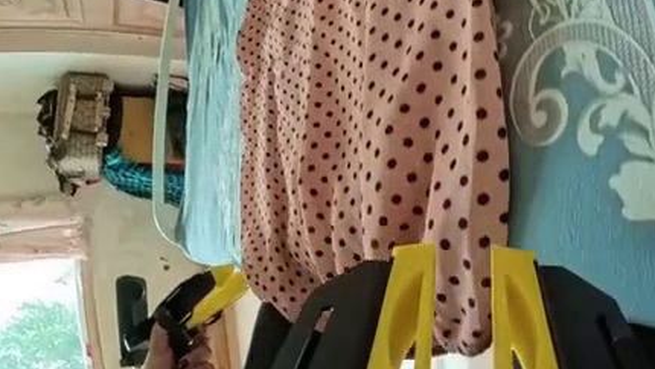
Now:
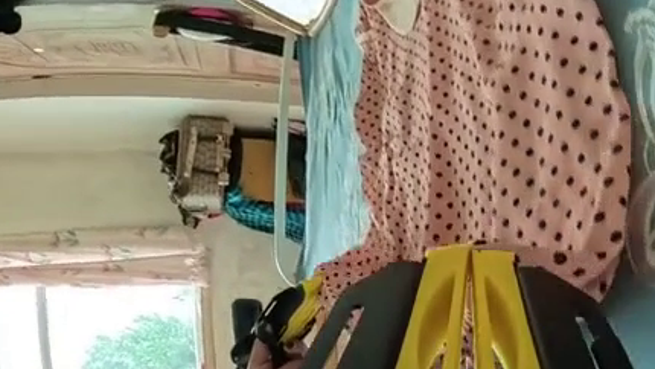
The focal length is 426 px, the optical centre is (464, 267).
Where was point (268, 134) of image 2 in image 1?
[148, 92]
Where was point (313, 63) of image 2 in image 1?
[198, 6]
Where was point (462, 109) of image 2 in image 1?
[346, 17]
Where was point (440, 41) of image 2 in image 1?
out of view
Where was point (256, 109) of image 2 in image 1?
[137, 63]
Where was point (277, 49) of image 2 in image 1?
out of view
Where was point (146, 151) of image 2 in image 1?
[24, 114]
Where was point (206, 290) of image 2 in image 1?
[86, 264]
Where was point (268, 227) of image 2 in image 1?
[147, 192]
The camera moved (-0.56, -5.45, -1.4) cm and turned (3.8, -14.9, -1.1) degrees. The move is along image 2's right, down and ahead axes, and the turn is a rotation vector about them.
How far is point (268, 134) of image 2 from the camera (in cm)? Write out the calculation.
Same point in image 1: (148, 92)
Lens distortion: too large to triangulate
Depth by eye ~ 231.4 cm
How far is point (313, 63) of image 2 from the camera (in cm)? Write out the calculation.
Same point in image 1: (198, 6)
Lens distortion: too large to triangulate
Depth by eye ~ 108.7 cm
